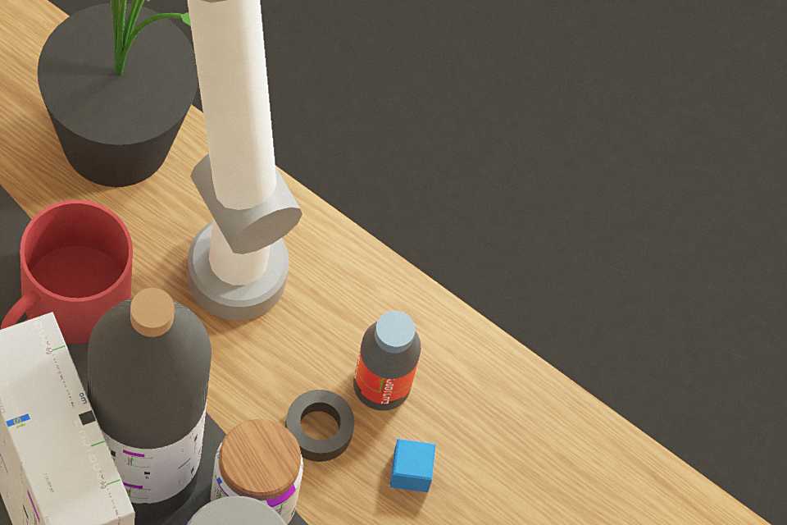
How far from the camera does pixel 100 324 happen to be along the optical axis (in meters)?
2.140

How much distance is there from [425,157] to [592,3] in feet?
0.952

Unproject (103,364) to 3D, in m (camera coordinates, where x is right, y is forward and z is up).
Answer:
(-0.204, 2.122, -0.072)

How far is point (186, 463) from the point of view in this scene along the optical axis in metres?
2.262

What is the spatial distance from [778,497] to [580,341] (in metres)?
0.278

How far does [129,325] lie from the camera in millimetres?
2090

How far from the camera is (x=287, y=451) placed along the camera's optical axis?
2.266 meters

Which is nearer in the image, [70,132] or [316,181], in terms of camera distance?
[70,132]

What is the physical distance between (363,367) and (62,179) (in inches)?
12.11

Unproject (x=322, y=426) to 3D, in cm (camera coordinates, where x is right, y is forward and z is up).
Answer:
(-5.6, 238.6, -13.0)

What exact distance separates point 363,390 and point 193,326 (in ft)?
0.910

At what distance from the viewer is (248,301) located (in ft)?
7.835

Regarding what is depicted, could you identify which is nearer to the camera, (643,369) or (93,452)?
(93,452)

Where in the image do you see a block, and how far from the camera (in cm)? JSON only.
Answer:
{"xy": [412, 465], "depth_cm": 234.7}

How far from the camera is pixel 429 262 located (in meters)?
3.381

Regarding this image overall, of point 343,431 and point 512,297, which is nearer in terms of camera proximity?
point 343,431

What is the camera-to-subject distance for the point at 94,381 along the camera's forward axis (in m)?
2.137

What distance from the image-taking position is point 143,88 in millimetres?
2368
